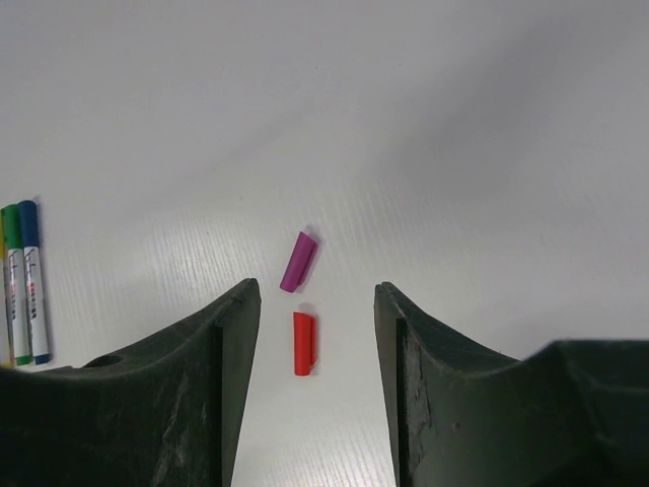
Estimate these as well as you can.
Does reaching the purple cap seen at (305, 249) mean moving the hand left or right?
Left
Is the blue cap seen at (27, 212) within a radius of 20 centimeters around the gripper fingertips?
Nope
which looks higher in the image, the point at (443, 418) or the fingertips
The fingertips
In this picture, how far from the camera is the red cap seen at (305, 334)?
About 26.7 centimeters
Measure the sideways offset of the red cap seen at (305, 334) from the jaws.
Left by 1.5 centimeters
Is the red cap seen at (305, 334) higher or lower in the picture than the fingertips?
Lower
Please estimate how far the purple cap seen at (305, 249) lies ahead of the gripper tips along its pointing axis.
About 8.7 centimeters
